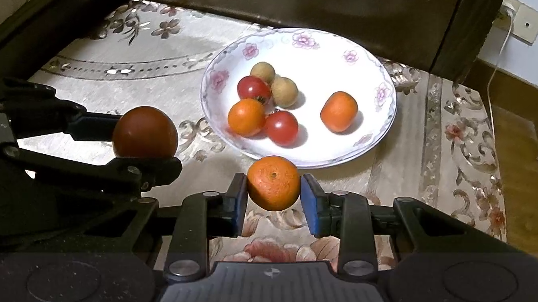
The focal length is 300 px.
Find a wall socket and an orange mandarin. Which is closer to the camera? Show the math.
Wall socket: pixel (520, 23), depth ≈ 51.4 cm
Orange mandarin: pixel (274, 183), depth ≈ 13.0 cm
Depths: 13.0 < 51.4
Closer: orange mandarin
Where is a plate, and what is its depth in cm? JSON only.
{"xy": [312, 41], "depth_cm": 32.4}
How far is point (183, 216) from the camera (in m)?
0.080
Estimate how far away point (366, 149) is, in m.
0.214
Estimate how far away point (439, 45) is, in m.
0.296
